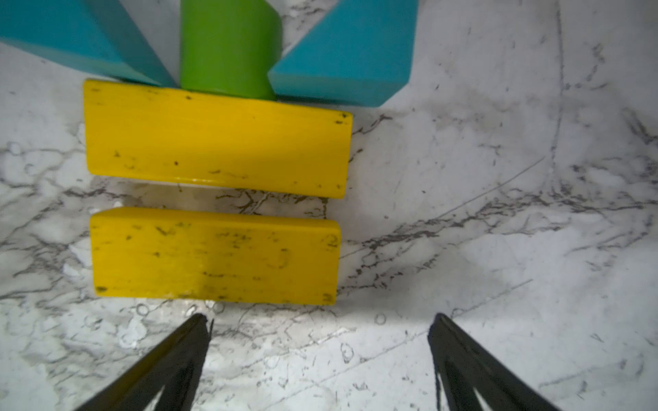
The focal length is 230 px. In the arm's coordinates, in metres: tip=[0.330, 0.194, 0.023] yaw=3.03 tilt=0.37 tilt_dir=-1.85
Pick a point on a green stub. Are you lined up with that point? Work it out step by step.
Green stub: pixel (229, 30)
Spot straight below the gripper: (321, 315)
Error right in the picture ≈ -0.031 m
Error up in the picture ≈ 0.102 m
Picture right, in the arm's axes = (cos(yaw), sin(yaw)) = (cos(3.03), sin(3.03)) = (-0.994, 0.111)
Picture up, in the arm's axes = (-sin(yaw), cos(yaw)) = (-0.111, -0.994)
Move = error right · picture right + error up · picture up = -0.031 · (-0.994, 0.111) + 0.102 · (-0.111, -0.994) = (0.019, -0.105) m
Target = tip + move = (0.330, 0.194) + (0.019, -0.105) = (0.349, 0.089) m
Distance to move = √(0.019² + (-0.105)²) = 0.107 m
Lined up (within 0.02 m)? 0.107 ≥ 0.02, so no
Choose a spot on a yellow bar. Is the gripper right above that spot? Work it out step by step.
Yellow bar: pixel (161, 134)
Spot straight below the gripper: (321, 315)
Error right in the picture ≈ -0.055 m
Error up in the picture ≈ 0.072 m
Picture right, in the arm's axes = (cos(yaw), sin(yaw)) = (cos(3.03), sin(3.03)) = (-0.994, 0.111)
Picture up, in the arm's axes = (-sin(yaw), cos(yaw)) = (-0.111, -0.994)
Move = error right · picture right + error up · picture up = -0.055 · (-0.994, 0.111) + 0.072 · (-0.111, -0.994) = (0.047, -0.078) m
Target = tip + move = (0.330, 0.194) + (0.047, -0.078) = (0.377, 0.116) m
Distance to move = √(0.047² + (-0.078)²) = 0.091 m
Lined up (within 0.02 m)? 0.091 ≥ 0.02, so no
